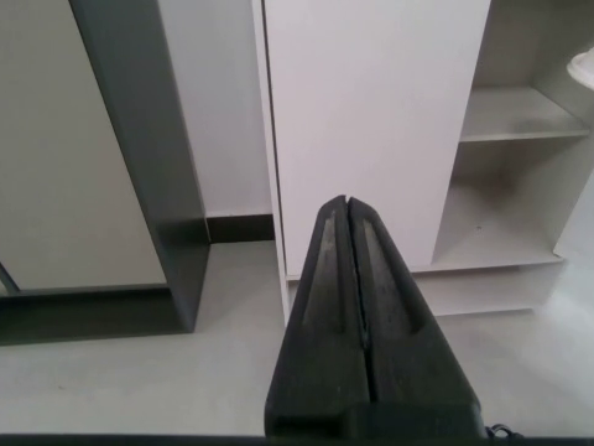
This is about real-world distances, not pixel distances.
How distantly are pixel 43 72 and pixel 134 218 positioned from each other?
20.7 centimetres

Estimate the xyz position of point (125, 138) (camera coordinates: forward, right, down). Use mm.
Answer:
(507, -212, -105)

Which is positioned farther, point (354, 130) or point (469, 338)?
point (469, 338)

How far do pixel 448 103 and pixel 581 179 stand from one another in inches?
10.56

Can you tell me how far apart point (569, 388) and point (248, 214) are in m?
0.683

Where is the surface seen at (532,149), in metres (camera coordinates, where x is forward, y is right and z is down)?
(0.711, 0.426, -0.134)

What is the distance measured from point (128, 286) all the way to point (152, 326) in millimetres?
109

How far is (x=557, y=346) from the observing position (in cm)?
70.1

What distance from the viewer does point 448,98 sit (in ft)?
1.599

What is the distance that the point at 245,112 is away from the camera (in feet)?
2.494

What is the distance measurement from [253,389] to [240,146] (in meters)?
0.449

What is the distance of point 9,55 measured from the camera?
0.446 metres

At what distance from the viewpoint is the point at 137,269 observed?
635mm

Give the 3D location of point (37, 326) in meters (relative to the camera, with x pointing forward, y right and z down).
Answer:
(0.739, -0.467, 0.186)

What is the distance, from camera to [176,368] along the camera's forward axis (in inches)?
27.40

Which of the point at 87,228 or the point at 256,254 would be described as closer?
the point at 87,228

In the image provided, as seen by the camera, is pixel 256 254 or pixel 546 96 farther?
pixel 256 254

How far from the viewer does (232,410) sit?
0.631 m

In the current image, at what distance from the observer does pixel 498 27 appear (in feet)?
2.209

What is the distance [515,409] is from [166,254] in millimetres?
599

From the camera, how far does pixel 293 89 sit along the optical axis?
48.0cm
